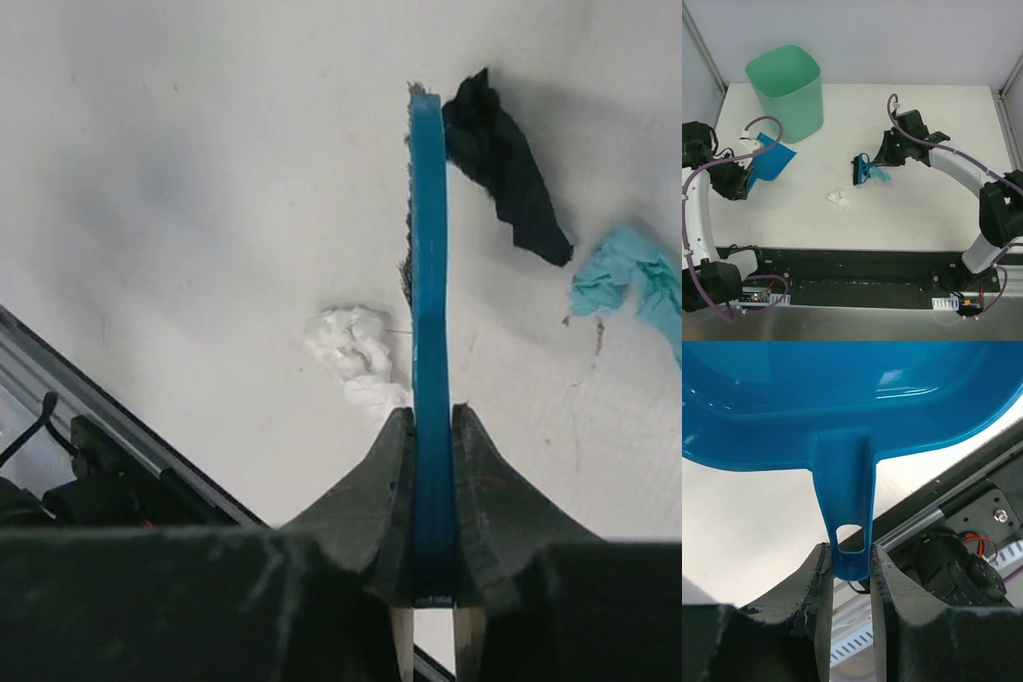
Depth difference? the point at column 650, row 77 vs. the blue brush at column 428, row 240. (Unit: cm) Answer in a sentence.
The point at column 650, row 77 is more remote from the camera than the blue brush at column 428, row 240 by 9.5 centimetres.
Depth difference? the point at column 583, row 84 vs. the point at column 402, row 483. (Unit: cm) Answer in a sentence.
The point at column 583, row 84 is more remote from the camera than the point at column 402, row 483 by 14.4 centimetres.
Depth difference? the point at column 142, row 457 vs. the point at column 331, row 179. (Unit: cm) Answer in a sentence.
The point at column 142, row 457 is more remote from the camera than the point at column 331, row 179 by 22.5 centimetres.
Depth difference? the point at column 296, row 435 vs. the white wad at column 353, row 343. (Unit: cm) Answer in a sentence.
The point at column 296, row 435 is more remote from the camera than the white wad at column 353, row 343 by 5.4 centimetres.
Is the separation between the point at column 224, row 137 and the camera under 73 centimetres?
Yes
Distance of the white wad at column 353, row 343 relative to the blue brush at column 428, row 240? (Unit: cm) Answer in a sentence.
The distance separating the blue brush at column 428, row 240 and the white wad at column 353, row 343 is roughly 23.5 centimetres.
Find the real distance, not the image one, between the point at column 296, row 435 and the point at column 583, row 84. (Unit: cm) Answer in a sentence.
The straight-line distance between the point at column 296, row 435 and the point at column 583, row 84 is 27.1 centimetres.
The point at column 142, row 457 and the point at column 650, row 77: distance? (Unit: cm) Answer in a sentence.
From the point at column 142, row 457 to the point at column 650, row 77 it is 49.5 centimetres.
